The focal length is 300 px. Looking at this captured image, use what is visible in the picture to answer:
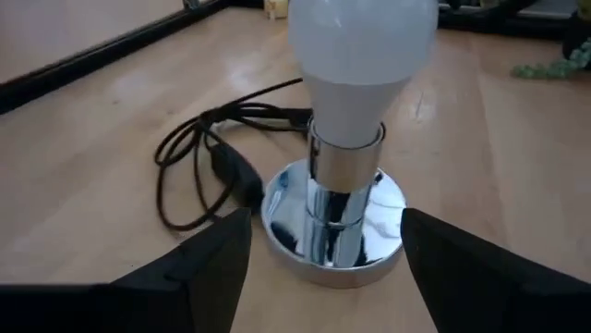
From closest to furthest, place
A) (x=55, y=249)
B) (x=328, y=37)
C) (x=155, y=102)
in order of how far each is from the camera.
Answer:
(x=328, y=37)
(x=55, y=249)
(x=155, y=102)

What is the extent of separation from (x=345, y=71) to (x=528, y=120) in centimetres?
30.2

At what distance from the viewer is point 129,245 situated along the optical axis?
0.633ft

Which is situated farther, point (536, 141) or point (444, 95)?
point (444, 95)

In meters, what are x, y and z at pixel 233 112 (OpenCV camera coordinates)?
(-0.063, -0.056, 0.294)

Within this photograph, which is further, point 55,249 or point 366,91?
point 55,249

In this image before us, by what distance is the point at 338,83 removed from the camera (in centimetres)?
10.5

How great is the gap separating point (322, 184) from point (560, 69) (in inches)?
15.78

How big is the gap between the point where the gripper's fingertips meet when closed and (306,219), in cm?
8.0

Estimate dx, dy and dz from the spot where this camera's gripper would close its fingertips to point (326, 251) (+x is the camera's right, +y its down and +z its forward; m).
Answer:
(0.006, 0.028, 0.063)

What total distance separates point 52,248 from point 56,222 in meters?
0.022

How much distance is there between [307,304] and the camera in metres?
0.166

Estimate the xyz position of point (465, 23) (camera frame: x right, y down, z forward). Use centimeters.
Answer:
(28.7, -24.8, 50.6)

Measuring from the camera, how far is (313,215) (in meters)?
0.185

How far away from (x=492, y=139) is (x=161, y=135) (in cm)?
31.5

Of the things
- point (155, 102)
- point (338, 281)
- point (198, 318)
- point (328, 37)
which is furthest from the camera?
point (155, 102)

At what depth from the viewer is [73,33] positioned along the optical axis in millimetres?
479

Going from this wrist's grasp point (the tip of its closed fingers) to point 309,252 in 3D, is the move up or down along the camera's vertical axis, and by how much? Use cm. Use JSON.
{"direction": "down", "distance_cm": 2.9}

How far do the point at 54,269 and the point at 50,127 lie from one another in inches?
7.09

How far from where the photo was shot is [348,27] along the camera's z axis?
0.095m

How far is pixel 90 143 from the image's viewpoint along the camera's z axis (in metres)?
0.272

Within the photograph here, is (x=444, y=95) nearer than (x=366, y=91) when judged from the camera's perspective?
No

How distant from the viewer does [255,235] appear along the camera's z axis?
200mm

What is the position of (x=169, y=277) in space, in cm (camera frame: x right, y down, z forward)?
(-2.6, 2.2, 6.0)

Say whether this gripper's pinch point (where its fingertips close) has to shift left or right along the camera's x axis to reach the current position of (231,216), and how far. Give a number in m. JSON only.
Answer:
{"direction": "left", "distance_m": 0.032}

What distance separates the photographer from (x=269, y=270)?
181 mm

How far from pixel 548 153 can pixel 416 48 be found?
253mm
